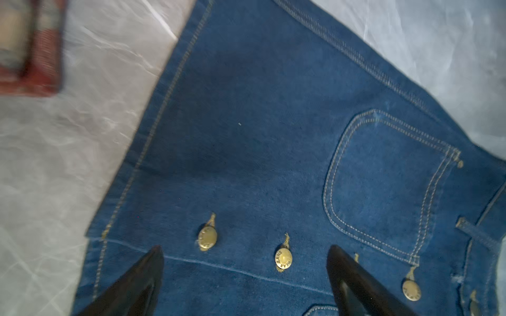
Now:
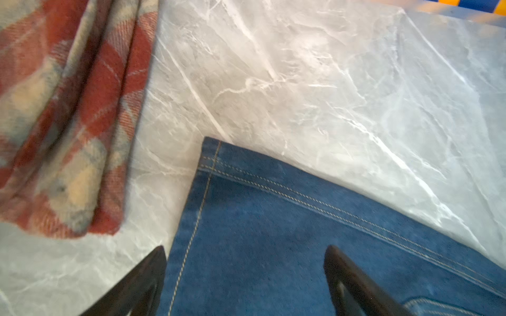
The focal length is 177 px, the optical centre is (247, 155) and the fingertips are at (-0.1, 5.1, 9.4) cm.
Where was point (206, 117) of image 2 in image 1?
out of view
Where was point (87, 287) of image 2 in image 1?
[31, 146]
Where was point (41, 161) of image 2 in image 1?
out of view
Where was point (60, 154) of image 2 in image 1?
out of view
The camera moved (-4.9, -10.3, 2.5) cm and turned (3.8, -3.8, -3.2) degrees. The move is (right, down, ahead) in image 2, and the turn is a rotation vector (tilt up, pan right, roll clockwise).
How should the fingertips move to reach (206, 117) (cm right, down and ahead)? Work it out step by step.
Same point in image 1: out of view, so can't triangulate
Estimated depth ≈ 15.8 cm
Right of the camera ≈ -3.6 cm
Down from the camera ≈ -3.1 cm
Offset = (right, down, depth) − fingertips = (-3.6, -3.1, 15.8) − (-0.1, 5.1, 9.4) = (-3.5, -8.2, 6.4) cm
Between the fingers? no
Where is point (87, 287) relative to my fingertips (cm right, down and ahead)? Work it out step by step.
Same point in image 1: (31, 146)
Lens distortion: small
With the camera's turn undone = (31, 146) rotated by (-3.8, 3.8, 3.2) degrees = (59, 147)
Parallax in y = 147 − 287 = -140 px
Pixels from centre = 147 − 155 = -8 px
Depth = (focal length × move down − pixels from centre × move ahead) ÷ parallax = (177 × (-10.3) − (-8) × 2.5) ÷ (-140) = (-1823.1 − (-20)) ÷ (-140) = -1803.1 ÷ (-140) = 12.9 cm
Right of the camera ≈ -11.7 cm
Down from the camera ≈ 9.1 cm
Offset = (right, down, depth) − fingertips = (-11.7, 9.1, 12.9) − (-0.1, 5.1, 9.4) = (-11.6, 4.0, 3.5) cm
Between the fingers? no
